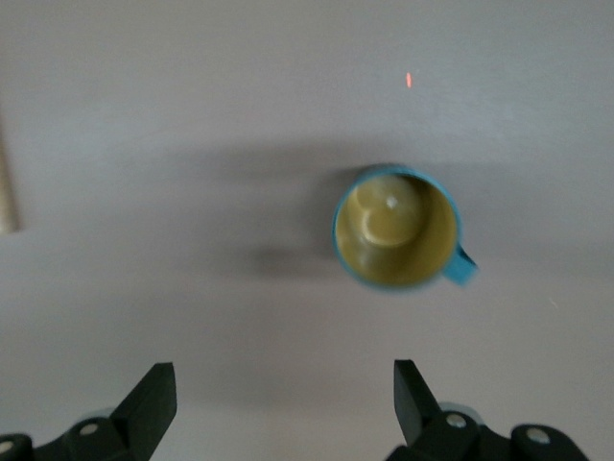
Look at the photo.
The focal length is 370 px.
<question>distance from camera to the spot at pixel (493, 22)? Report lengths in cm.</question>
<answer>28.4 centimeters</answer>
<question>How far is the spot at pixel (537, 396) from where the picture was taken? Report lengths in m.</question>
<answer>0.347 meters</answer>
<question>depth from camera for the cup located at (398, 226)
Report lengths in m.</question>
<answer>0.325 meters</answer>
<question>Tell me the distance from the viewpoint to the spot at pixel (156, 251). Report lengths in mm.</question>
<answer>383 millimeters</answer>
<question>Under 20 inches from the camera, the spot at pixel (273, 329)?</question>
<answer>yes</answer>
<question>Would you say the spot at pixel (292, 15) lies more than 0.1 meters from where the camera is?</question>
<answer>yes</answer>
